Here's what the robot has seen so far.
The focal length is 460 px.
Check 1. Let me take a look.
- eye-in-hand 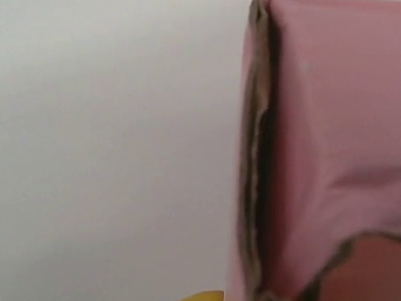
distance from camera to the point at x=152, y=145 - 16.0 cm.
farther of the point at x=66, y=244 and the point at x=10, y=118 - The point at x=10, y=118.
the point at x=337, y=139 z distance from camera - 14.3 cm.
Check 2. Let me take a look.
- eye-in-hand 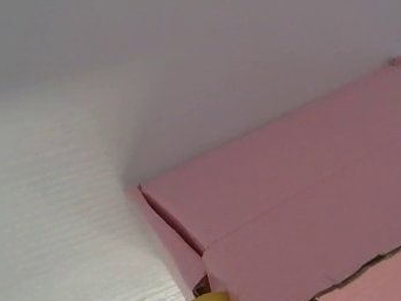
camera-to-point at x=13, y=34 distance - 18.6 cm.
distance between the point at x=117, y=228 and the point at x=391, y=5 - 17.6 cm.
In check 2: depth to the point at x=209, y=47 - 20.8 cm.
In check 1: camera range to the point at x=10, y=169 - 15.7 cm.
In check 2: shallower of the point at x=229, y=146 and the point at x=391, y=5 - The point at x=229, y=146.
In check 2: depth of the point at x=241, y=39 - 21.2 cm.
